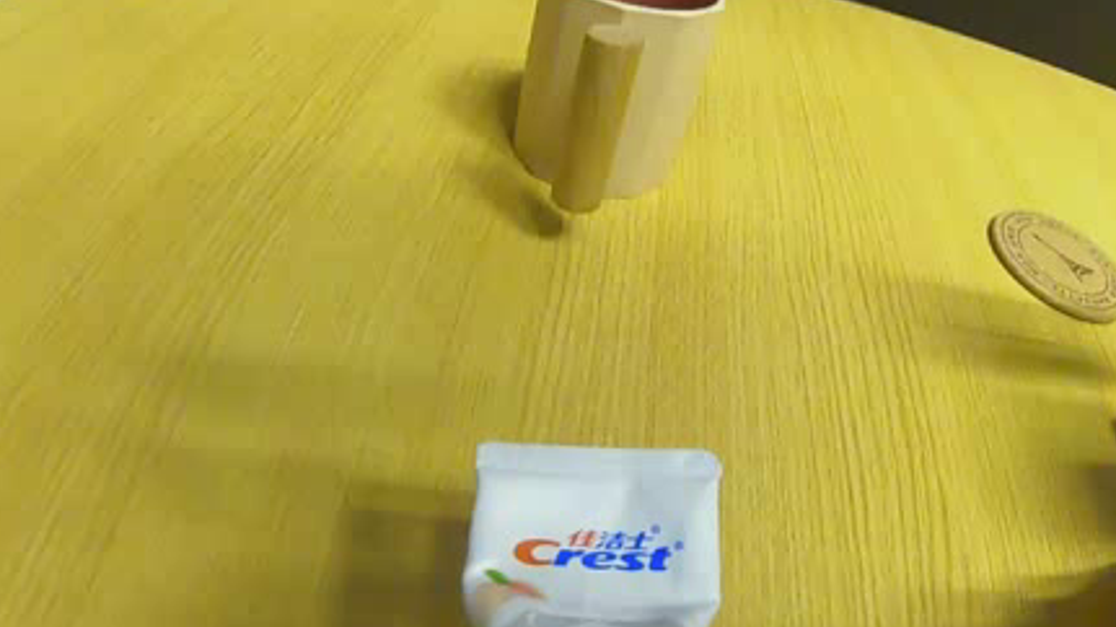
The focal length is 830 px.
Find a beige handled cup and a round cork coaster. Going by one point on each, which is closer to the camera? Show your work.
Beige handled cup: pixel (607, 164), depth ≈ 30.5 cm
Round cork coaster: pixel (1055, 262), depth ≈ 39.4 cm
Comparison: 30.5 < 39.4
Answer: beige handled cup
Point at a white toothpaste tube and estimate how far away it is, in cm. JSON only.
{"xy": [594, 514], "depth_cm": 14.4}
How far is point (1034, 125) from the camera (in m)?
0.52
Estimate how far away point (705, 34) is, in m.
0.31
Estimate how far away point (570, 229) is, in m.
0.34
